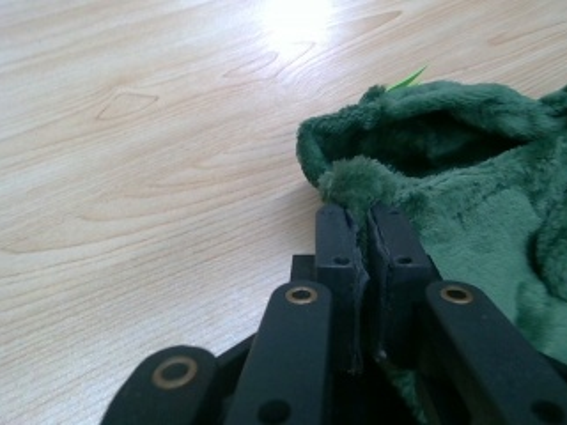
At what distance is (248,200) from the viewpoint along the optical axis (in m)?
0.180

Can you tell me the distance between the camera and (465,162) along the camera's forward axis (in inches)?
6.24

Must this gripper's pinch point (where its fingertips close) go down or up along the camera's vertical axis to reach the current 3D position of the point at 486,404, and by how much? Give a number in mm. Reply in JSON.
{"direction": "down", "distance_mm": 17}

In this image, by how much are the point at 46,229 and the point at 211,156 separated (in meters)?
0.076

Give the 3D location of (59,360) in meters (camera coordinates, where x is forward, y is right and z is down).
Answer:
(0.146, -0.081, 0.054)

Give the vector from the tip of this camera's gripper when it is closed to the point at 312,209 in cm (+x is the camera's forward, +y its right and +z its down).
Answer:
(6.7, -0.6, -0.9)

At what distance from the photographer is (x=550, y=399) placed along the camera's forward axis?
44 millimetres

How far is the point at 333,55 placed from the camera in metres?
0.230

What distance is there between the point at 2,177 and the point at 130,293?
0.084 m

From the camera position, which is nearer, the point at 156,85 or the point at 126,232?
the point at 126,232

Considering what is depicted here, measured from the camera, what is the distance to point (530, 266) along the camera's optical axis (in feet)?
0.417

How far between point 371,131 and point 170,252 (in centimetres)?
9.6

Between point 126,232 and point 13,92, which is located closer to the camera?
point 126,232

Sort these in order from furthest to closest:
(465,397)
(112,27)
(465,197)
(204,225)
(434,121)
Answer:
(112,27) > (204,225) > (434,121) > (465,197) > (465,397)

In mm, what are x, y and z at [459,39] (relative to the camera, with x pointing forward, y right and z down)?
(243, 116, -114)

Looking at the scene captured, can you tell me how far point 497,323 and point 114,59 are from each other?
231 millimetres

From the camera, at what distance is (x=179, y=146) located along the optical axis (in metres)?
0.194

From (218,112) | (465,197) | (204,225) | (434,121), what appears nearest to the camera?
(465,197)

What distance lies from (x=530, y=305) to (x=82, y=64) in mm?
241

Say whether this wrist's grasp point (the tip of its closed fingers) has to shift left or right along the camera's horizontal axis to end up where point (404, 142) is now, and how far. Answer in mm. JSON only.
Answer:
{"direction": "right", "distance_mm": 30}

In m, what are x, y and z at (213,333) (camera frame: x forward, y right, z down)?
(0.152, -0.027, 0.047)

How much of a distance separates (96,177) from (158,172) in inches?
1.08

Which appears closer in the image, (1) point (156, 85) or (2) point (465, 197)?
(2) point (465, 197)

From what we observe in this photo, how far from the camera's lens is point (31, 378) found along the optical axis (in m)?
0.144

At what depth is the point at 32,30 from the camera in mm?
230

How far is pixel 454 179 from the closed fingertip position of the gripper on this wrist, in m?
0.040

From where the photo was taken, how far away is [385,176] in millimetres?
106
